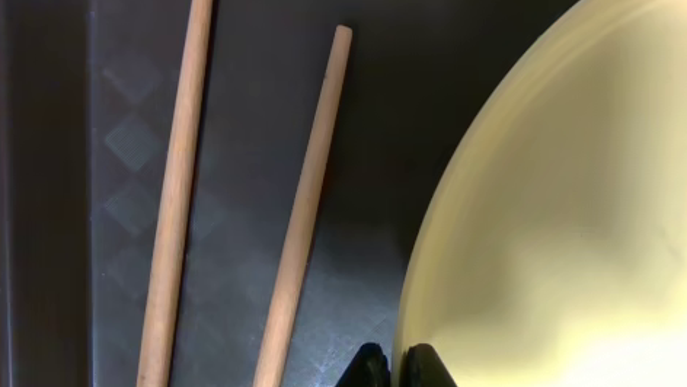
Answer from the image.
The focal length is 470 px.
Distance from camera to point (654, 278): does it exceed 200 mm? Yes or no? no
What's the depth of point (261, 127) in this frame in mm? 124 mm
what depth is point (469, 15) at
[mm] 116 mm
